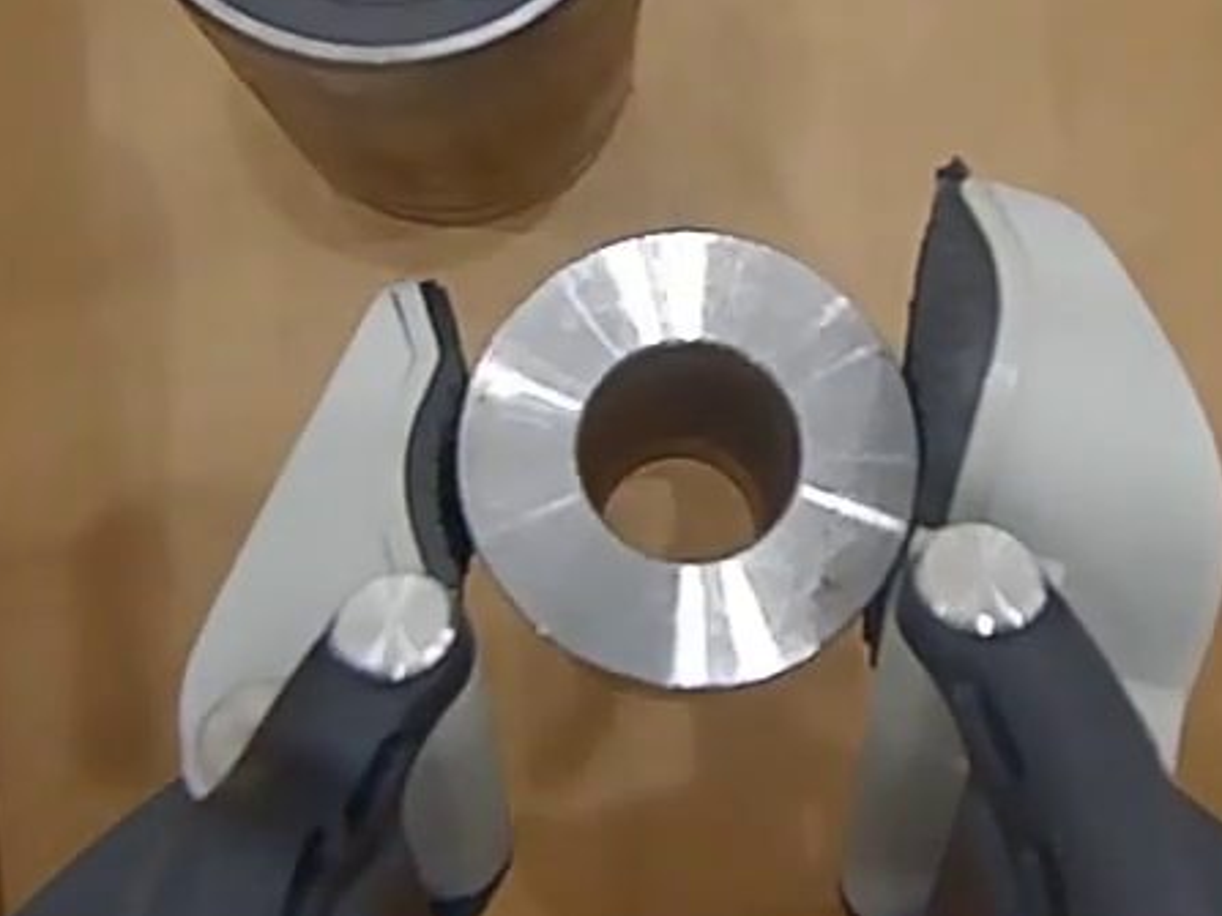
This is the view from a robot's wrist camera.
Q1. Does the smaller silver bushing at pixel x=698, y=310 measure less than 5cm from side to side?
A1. yes

